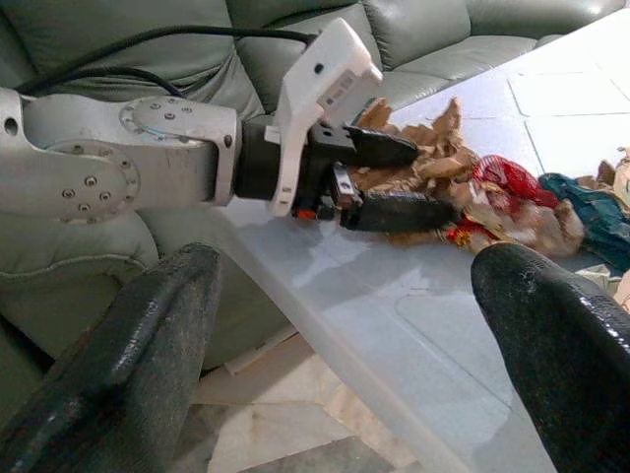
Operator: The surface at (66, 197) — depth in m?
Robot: 0.200 meters.
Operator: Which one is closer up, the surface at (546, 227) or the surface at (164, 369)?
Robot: The surface at (164, 369).
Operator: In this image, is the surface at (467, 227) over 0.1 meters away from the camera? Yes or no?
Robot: Yes.
